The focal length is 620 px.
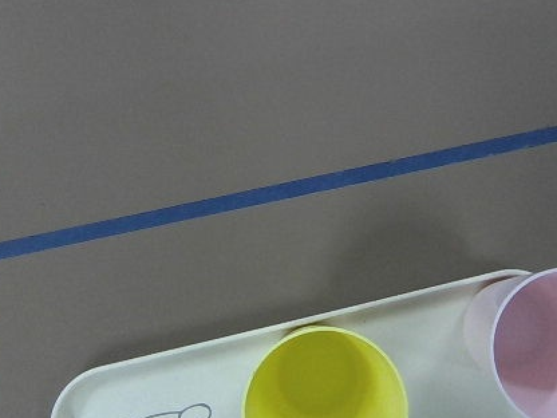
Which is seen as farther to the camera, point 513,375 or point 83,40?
point 83,40

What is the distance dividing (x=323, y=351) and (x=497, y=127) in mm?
173

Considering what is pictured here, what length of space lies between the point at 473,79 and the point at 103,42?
0.23m

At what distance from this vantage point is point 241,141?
0.38 metres

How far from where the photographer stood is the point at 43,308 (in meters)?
0.38

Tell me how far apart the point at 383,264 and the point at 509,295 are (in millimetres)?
94

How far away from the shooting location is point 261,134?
38.1 cm

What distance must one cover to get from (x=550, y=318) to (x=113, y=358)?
0.848 feet

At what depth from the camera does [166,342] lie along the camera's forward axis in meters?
0.38

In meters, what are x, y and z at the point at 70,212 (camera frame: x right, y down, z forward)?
(-0.125, 0.002, 0.381)

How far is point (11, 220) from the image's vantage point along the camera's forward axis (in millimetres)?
381

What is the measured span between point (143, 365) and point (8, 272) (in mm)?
98

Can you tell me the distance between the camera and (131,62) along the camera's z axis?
0.39 meters

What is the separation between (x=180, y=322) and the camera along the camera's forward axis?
37.6cm

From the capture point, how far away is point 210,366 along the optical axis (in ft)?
1.22

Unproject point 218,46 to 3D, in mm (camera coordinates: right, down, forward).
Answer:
(-37, -101, 385)

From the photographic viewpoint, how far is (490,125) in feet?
1.24

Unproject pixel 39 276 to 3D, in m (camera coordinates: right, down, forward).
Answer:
(-0.142, 0.040, 0.379)

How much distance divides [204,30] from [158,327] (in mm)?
184
